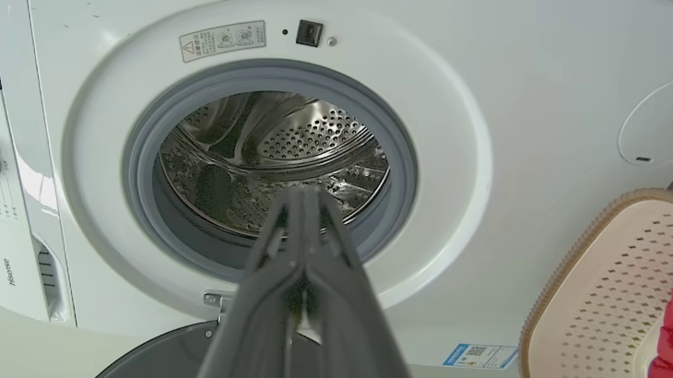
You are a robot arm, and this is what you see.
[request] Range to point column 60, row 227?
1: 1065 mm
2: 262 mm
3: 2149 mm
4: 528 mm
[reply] 4
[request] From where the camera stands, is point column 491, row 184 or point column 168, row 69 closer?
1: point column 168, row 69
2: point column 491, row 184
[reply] 1
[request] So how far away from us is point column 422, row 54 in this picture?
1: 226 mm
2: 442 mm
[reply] 2
